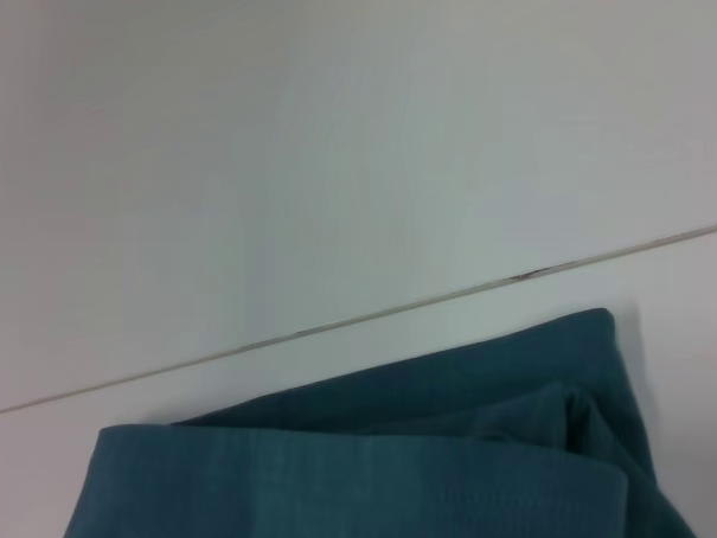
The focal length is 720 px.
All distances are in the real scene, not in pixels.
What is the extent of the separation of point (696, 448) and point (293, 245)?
0.223 m

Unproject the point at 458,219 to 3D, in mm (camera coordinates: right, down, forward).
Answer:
(48, -24, 346)

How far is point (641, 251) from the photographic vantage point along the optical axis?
0.291 m

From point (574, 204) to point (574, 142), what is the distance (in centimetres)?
3.7

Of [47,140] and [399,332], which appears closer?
[399,332]

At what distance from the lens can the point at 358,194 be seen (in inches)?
15.32

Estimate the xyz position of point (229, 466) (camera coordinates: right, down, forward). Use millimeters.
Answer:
(-53, 81, 293)

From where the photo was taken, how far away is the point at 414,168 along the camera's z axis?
380 mm

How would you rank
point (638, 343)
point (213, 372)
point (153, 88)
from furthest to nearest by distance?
point (153, 88)
point (213, 372)
point (638, 343)

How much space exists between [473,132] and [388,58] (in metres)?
0.099

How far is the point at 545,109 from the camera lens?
359 mm

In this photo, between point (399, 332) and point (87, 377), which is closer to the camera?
point (399, 332)

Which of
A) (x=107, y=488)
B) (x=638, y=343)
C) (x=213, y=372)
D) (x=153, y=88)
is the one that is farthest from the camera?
(x=153, y=88)

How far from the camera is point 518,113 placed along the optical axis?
36.7 cm

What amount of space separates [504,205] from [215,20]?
348mm

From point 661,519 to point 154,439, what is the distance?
0.681 feet

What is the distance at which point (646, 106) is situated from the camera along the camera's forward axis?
0.330m

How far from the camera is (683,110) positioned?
32.0 cm

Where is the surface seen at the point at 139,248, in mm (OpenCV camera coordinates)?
(-140, -13, 459)

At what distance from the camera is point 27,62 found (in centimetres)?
72.5

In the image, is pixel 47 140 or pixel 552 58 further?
pixel 47 140

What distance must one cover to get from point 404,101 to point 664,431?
0.782 ft

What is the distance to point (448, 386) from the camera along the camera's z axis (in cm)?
29.6
